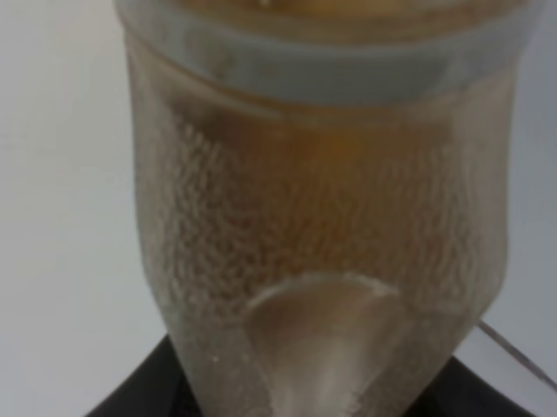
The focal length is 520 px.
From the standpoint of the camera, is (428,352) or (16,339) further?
(16,339)

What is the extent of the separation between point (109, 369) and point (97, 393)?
0.022 m

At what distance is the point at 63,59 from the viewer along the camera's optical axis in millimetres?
196

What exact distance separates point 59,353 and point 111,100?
0.515ft

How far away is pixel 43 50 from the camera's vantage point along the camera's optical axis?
0.619 feet

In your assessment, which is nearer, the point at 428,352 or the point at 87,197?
the point at 428,352

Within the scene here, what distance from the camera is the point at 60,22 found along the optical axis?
18.7 cm

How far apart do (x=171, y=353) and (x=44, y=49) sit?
14.3cm

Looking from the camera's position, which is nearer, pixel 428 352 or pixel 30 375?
pixel 428 352

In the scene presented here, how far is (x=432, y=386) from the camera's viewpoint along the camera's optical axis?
8.1 cm

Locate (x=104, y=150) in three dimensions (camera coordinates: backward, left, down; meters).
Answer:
(-0.234, 0.077, -0.027)

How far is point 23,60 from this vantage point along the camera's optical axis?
18.6 cm

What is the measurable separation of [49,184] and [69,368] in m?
0.140

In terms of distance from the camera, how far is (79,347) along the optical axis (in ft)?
1.009

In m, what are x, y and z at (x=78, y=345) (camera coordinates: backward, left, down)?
(-0.306, 0.114, 0.077)

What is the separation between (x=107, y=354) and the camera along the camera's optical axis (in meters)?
0.333

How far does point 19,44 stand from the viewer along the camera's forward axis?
18.1 centimetres

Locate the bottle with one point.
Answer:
(322, 218)
